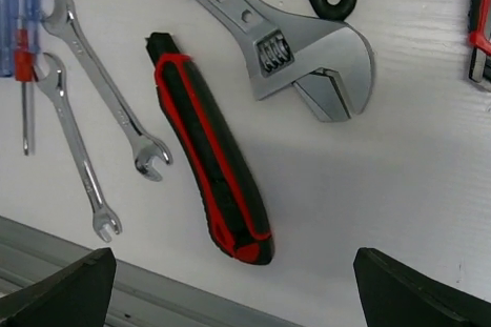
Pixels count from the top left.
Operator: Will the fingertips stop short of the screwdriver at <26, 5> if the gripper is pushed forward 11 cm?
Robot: yes
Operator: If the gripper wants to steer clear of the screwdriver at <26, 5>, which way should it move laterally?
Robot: right
